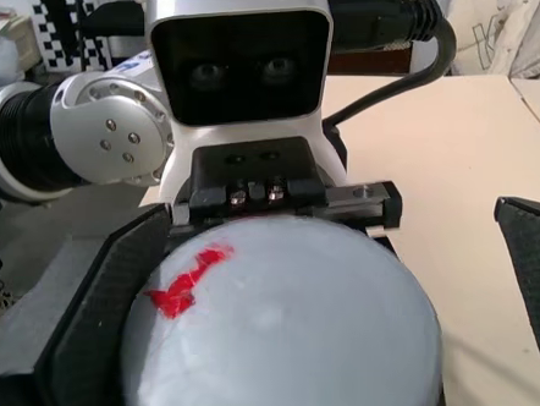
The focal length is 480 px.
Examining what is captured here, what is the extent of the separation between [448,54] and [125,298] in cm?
12.5

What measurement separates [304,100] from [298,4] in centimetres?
3.5

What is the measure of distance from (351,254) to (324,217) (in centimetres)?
4.6

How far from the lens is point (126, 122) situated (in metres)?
0.221

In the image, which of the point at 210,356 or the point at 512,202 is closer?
the point at 210,356

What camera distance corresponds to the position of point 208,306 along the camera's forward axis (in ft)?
0.251

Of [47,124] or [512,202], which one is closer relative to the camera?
[512,202]

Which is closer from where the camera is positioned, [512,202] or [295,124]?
[512,202]

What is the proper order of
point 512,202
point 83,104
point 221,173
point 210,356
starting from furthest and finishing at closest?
point 83,104, point 221,173, point 512,202, point 210,356

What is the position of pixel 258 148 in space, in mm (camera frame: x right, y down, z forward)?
(-4, -16, 142)

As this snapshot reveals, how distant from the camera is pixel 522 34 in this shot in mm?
1063

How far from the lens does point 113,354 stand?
7.1 cm

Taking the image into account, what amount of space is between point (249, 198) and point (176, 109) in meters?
0.032

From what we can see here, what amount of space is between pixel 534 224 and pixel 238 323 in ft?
0.183

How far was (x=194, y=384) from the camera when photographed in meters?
0.069

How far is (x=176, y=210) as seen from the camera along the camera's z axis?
0.475 feet

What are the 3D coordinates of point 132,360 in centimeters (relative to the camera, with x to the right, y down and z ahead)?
(-2.0, 2.3, 7.3)

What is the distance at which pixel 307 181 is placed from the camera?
130 mm

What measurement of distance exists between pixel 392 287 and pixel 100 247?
4.6cm

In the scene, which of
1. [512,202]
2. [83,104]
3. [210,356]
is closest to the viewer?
[210,356]

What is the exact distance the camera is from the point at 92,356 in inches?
2.52

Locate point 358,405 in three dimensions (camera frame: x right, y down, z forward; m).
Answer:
(0.012, 0.027, 0.066)

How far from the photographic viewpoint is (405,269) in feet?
0.279
